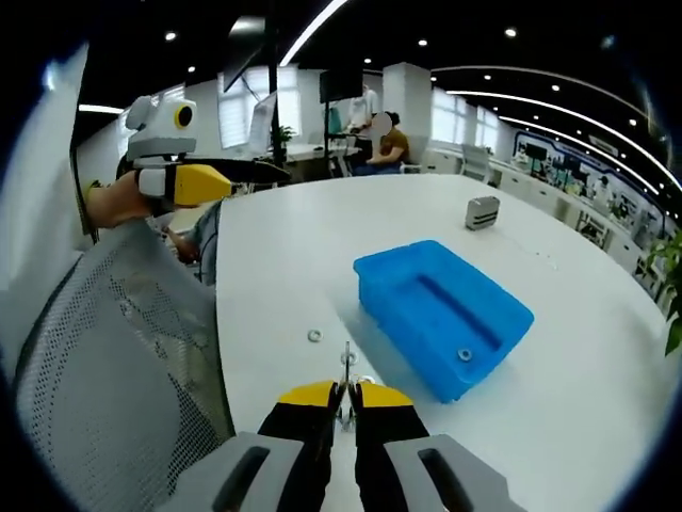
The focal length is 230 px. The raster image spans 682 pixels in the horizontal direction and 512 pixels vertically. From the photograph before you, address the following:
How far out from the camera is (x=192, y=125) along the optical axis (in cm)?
15.8

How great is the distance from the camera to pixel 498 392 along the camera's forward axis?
0.154 m

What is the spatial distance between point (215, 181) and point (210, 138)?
14.304ft

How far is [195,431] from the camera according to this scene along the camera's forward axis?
0.435 ft

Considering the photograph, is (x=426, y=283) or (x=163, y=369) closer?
(x=163, y=369)

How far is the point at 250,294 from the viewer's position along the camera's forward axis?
0.275 m

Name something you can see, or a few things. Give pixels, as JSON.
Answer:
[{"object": "mesh chair", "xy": [128, 352]}]

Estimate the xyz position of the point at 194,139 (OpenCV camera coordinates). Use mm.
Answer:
(-163, -147, 174)

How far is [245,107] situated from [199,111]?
0.869 m

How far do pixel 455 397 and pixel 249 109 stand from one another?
14.746 feet

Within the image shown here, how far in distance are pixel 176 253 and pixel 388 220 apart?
84.3cm

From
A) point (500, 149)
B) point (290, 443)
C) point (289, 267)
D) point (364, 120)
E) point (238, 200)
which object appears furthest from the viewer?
point (500, 149)

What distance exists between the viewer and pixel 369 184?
726 millimetres

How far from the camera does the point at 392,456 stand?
0.046m

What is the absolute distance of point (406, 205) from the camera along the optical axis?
1.794 feet

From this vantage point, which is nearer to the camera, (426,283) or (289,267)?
(426,283)

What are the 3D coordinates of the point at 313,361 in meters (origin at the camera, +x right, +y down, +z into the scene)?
(-0.028, 0.082, 0.199)

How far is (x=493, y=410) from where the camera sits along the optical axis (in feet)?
0.459
